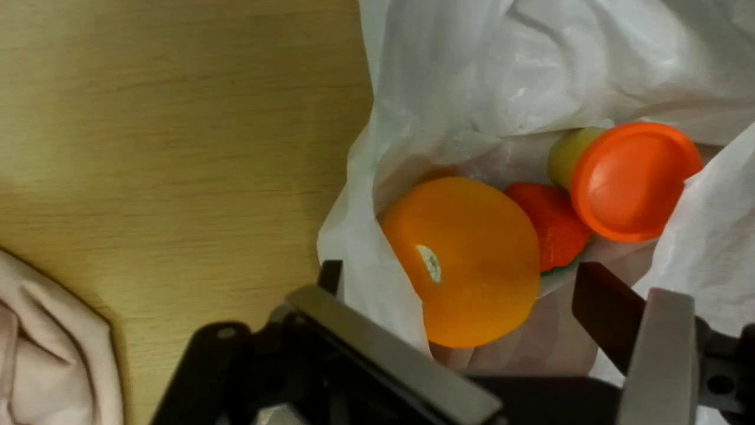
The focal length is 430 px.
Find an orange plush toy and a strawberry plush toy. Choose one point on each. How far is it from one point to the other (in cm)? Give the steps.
Orange plush toy: at (472, 259), depth ~ 18.4 cm
Strawberry plush toy: at (549, 224), depth ~ 20.9 cm
Offset across the image ~ 4.5 cm
Depth offset = 20.9 - 18.4 = 2.5 cm
Distance = sqrt(offset across the image**2 + depth offset**2) = sqrt(4.5**2 + 2.5**2) = 5.1 cm
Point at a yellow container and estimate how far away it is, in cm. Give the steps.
Pixel: (631, 180)
Opposite edges: (585, 225), (649, 122)
Size in the image = sqrt((649 - 585)**2 + (225 - 122)**2) = 121 px
Physical size ~ 4.8 cm
Distance from the camera = focal length * physical size / size in the image = 430 * 4.8 / 121 = 17.1 cm
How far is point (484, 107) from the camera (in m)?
0.208
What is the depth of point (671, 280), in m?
0.180
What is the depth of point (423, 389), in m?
0.080
